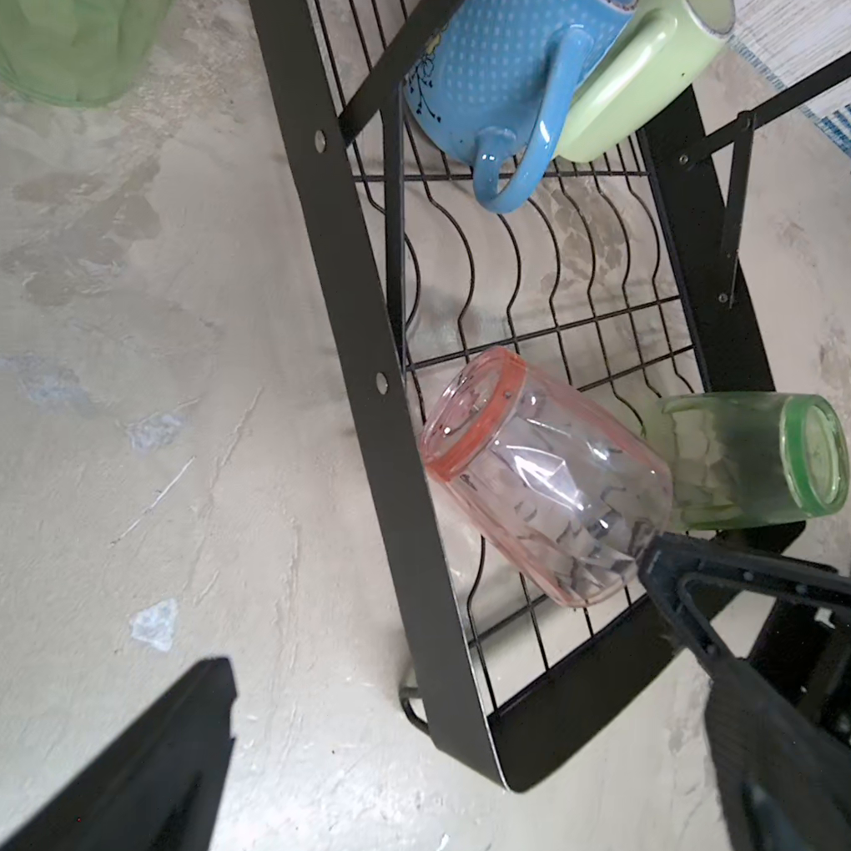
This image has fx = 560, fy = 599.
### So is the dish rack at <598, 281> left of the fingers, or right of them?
right

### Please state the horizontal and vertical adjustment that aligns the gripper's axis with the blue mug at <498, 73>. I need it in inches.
right 0.4 inches; up 3.4 inches

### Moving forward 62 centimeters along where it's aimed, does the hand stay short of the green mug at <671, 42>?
no

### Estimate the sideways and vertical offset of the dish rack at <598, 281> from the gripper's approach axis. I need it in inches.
right 3.2 inches; down 1.1 inches

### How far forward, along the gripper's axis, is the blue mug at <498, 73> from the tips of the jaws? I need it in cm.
about 22.7 centimeters

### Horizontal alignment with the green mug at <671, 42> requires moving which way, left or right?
right

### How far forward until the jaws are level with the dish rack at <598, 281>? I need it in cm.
about 29.6 centimeters

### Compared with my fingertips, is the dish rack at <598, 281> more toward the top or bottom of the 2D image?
top

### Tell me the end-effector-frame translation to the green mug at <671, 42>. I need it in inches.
right 3.9 inches; up 3.9 inches; forward 10.1 inches

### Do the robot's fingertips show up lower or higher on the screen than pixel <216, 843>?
higher

